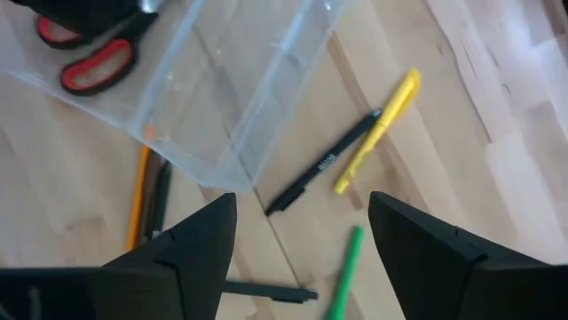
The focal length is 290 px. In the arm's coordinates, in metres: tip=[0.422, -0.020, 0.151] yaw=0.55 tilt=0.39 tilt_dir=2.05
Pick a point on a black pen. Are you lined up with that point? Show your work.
Black pen: at (288, 196)
Where the gripper would land: (288, 184)
Error right in the image ≈ 0.001 m
Error up in the image ≈ -0.010 m
Image right, in the arm's axes = (cos(yaw), sin(yaw)) = (cos(0.55), sin(0.55)) = (0.853, 0.523)
Image up, in the arm's axes = (-sin(yaw), cos(yaw)) = (-0.523, 0.853)
Move = error right * image right + error up * image up = 0.001 * (0.853, 0.523) + (-0.010) * (-0.523, 0.853) = (0.006, -0.008) m
New position = tip + move = (0.422, -0.020) + (0.006, -0.008) = (0.428, -0.028) m
Distance to move = sqrt(0.006^2 + (-0.008)^2) = 0.010 m
Lined up (within 0.02 m)? 0.010 < 0.02, so yes
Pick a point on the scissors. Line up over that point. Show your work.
Scissors: at (85, 76)
Where the gripper would land: (288, 184)
Error right in the image ≈ -0.182 m
Error up in the image ≈ 0.095 m
Image right, in the arm's axes = (cos(yaw), sin(yaw)) = (cos(0.55), sin(0.55)) = (0.853, 0.523)
Image up, in the arm's axes = (-sin(yaw), cos(yaw)) = (-0.523, 0.853)
Move = error right * image right + error up * image up = -0.182 * (0.853, 0.523) + 0.095 * (-0.523, 0.853) = (-0.205, -0.014) m
New position = tip + move = (0.422, -0.020) + (-0.205, -0.014) = (0.217, -0.034) m
Distance to move = sqrt((-0.205)^2 + (-0.014)^2) = 0.205 m
Already lined up (within 0.02 m)? 0.205 >= 0.02, so no
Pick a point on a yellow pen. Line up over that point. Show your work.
Yellow pen: at (406, 92)
Where the gripper would land: (288, 184)
Error right in the image ≈ 0.111 m
Error up in the image ≈ 0.088 m
Image right, in the arm's axes = (cos(yaw), sin(yaw)) = (cos(0.55), sin(0.55)) = (0.853, 0.523)
Image up, in the arm's axes = (-sin(yaw), cos(yaw)) = (-0.523, 0.853)
Move = error right * image right + error up * image up = 0.111 * (0.853, 0.523) + 0.088 * (-0.523, 0.853) = (0.049, 0.133) m
New position = tip + move = (0.422, -0.020) + (0.049, 0.133) = (0.471, 0.113) m
Distance to move = sqrt(0.049^2 + 0.133^2) = 0.142 m
Already lined up (within 0.02 m)? 0.142 >= 0.02, so no
